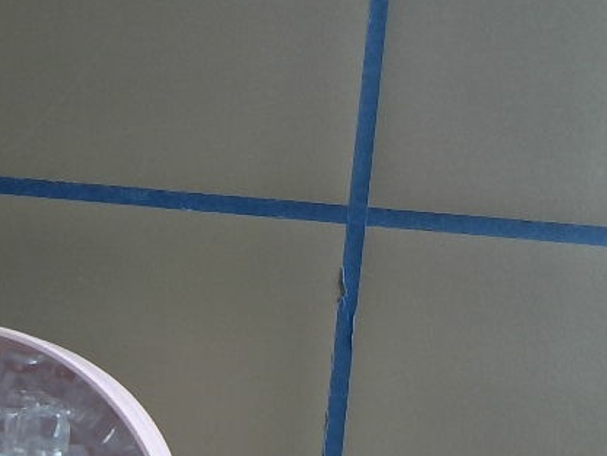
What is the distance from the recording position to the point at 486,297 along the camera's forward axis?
0.354 metres

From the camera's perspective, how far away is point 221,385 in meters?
0.364

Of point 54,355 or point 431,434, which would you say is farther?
point 431,434

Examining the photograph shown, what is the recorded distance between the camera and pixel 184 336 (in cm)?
36.9

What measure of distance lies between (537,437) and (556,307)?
0.069 m

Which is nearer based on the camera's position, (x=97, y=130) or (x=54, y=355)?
(x=54, y=355)

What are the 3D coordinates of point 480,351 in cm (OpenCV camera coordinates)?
(9.4, 6.5, 35.2)

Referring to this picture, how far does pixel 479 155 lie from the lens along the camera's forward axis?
36.2 cm

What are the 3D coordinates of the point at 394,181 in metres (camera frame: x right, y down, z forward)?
(0.049, -0.025, 0.366)

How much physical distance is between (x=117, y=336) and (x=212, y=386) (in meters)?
0.060

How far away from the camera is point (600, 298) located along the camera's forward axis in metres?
0.348

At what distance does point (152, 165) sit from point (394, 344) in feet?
0.545

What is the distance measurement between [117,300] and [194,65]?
0.138 m

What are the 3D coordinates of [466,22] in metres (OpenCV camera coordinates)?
(0.088, -0.111, 0.371)

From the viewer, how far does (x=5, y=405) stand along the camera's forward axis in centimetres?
32.3

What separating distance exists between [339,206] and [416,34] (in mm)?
103

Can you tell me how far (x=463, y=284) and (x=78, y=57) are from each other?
0.821ft

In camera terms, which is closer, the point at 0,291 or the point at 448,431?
the point at 448,431

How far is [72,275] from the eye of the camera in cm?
37.9

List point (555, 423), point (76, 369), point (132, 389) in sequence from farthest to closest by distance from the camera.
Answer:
point (132, 389) → point (555, 423) → point (76, 369)

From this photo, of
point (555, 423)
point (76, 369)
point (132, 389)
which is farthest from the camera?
point (132, 389)

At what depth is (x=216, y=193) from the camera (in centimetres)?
37.6

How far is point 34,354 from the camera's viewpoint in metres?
0.325
